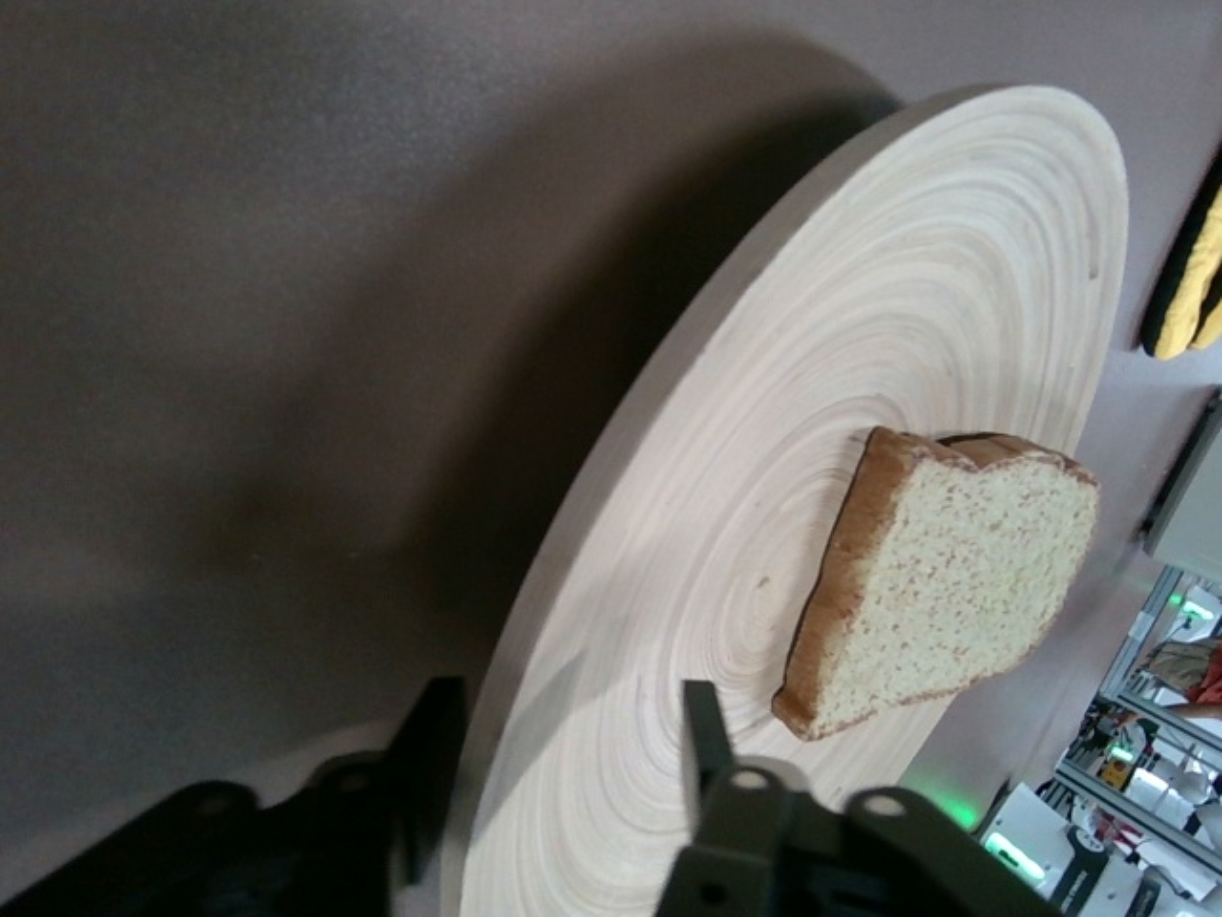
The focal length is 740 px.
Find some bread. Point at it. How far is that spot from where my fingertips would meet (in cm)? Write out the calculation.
Where the fingertips would meet: pixel (570, 746), depth ≈ 16.4 cm
Bread: pixel (957, 549), depth ≈ 26.7 cm
Ahead = object depth - fingertip depth = 26.7 - 16.4 = 10.3 cm
Right of the fingertips ≈ 13.3 cm
Down from the fingertips ≈ -3.2 cm
Straight-line distance = √(ahead² + right² + down²) = √(10.3² + 13.3² + (-3.2)²) = 17.1 cm
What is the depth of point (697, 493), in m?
0.176
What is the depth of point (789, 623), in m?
0.259
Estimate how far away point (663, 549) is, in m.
0.174
